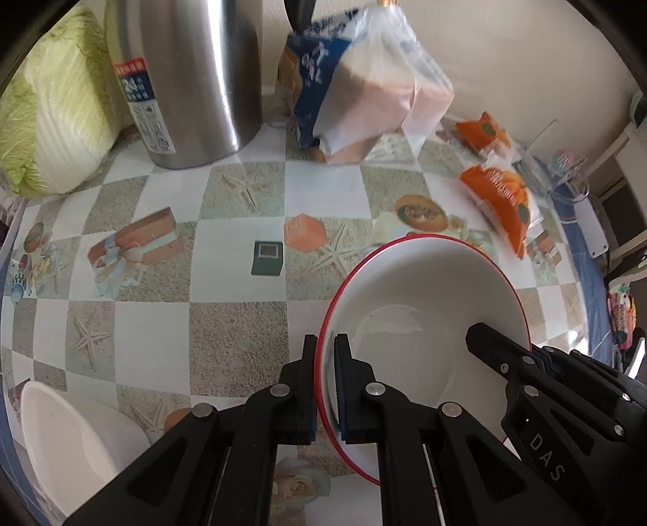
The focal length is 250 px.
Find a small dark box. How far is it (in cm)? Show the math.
Location: (267, 257)
Opposite edges: (253, 258), (283, 259)
Span in pixels = √((283 − 253)² + (259 − 258)²) = 30 px
Physical span ≈ 2.1 cm
Depth = focal length × physical span / span in pixels = 250 × 2.1 / 30 = 17.5 cm
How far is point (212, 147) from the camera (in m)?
0.175
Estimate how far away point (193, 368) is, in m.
0.136
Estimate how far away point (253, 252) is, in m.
0.166
